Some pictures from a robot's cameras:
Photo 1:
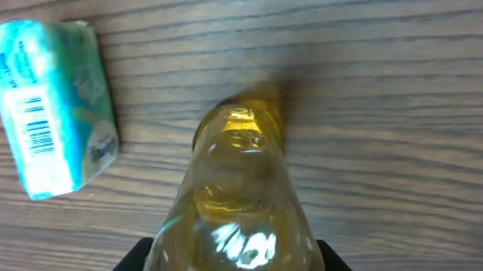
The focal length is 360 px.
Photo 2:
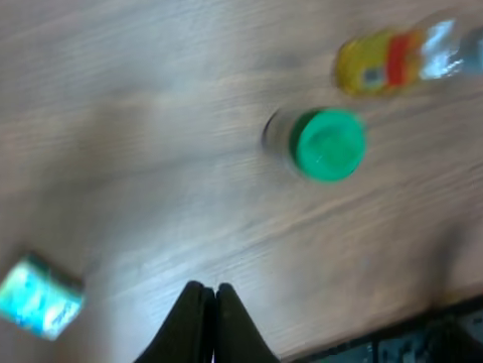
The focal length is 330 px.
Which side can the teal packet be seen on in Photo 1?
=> Left
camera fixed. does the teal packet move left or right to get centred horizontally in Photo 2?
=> Right
